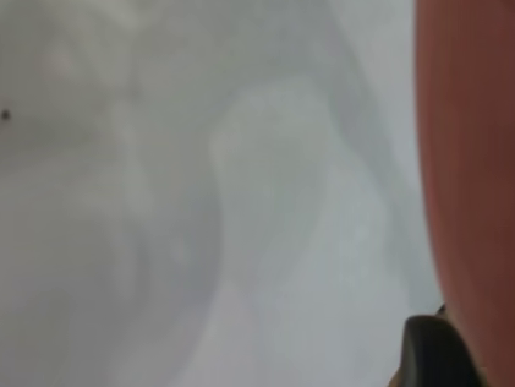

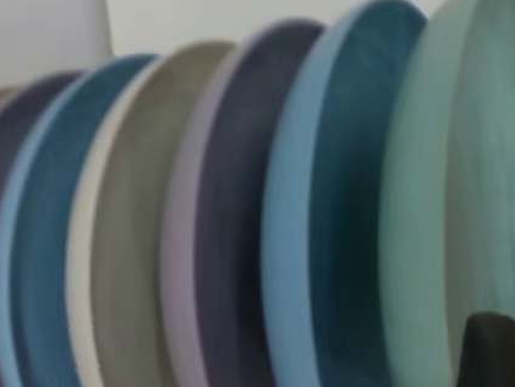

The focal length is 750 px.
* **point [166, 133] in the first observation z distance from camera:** 40.8 centimeters
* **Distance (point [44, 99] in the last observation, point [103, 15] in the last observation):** 17.7 centimeters
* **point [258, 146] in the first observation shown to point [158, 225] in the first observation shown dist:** 10.8 centimeters
